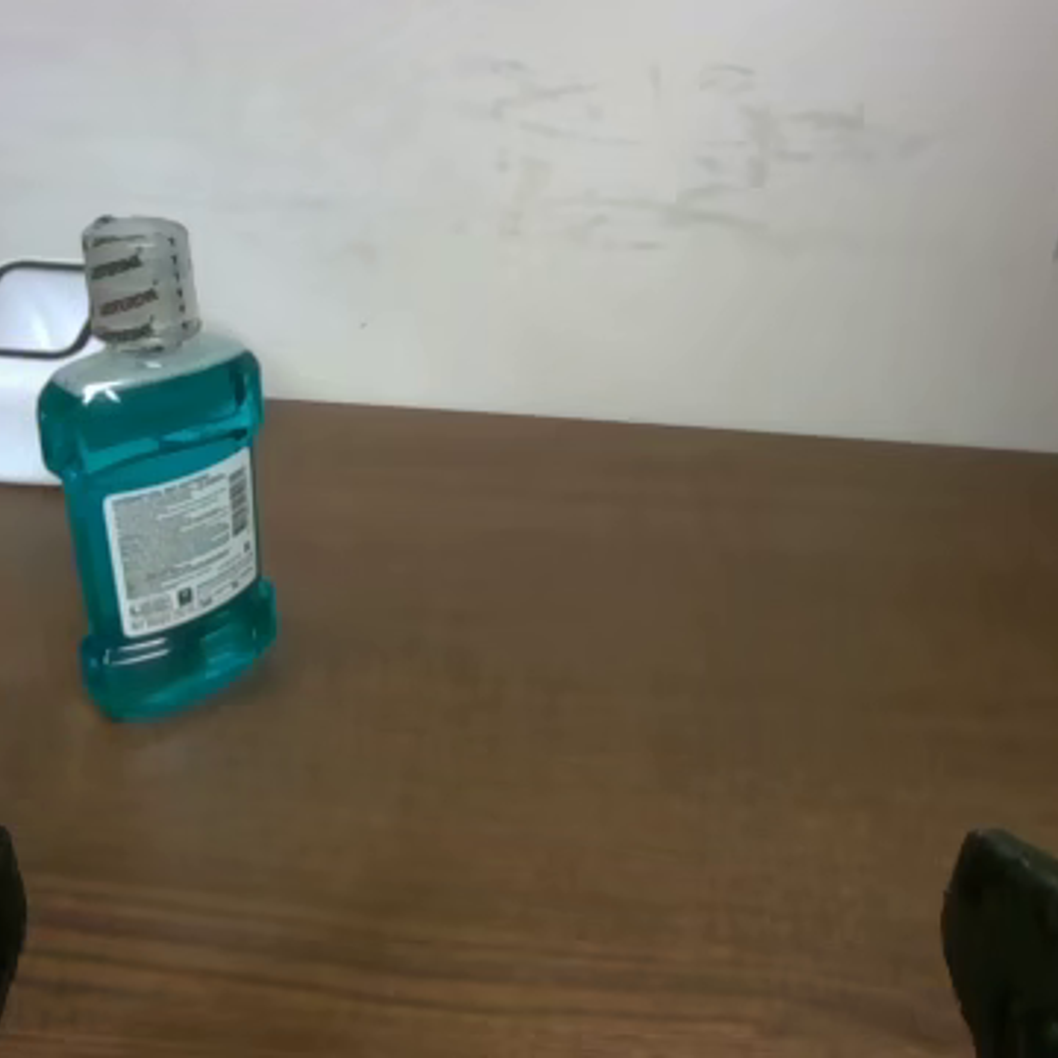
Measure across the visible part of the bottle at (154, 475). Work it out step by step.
Actual span ≈ 17.4 cm
Edge pixels: (138, 219), (169, 712)
Span in pixels = √((169 - 138)² + (712 - 219)²) = 494 px
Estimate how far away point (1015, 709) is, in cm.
39.2
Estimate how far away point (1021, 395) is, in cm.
62.8
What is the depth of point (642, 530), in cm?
50.8
